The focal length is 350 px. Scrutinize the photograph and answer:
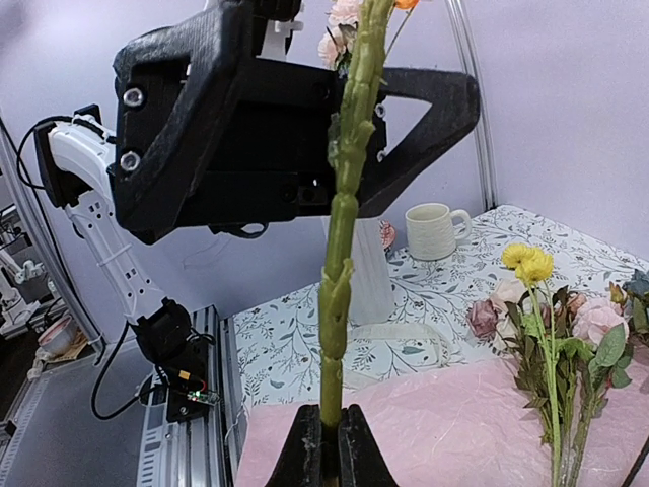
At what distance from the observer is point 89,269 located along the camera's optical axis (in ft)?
2.012

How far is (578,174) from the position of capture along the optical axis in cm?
53.6

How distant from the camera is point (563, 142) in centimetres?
54.6

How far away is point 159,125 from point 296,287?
2.241ft

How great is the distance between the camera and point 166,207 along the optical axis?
91 millimetres

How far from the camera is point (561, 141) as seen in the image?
1.804 feet

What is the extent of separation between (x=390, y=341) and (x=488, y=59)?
0.635 m

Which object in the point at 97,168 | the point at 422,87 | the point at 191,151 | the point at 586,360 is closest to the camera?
the point at 191,151

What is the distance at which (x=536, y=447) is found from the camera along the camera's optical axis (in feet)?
0.867

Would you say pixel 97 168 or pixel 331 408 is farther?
pixel 97 168

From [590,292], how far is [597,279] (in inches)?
1.62

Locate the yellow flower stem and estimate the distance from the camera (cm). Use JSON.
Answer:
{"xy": [344, 233], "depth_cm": 7.5}

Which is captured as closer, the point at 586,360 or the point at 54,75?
the point at 586,360

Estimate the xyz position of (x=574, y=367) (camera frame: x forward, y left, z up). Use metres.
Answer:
(0.312, -0.290, -0.147)

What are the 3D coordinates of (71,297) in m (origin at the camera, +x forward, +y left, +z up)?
(0.601, 0.552, -0.122)

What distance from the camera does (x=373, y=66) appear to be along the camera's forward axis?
7.3 cm

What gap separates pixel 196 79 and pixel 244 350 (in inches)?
22.07

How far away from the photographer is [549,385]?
30.8 cm
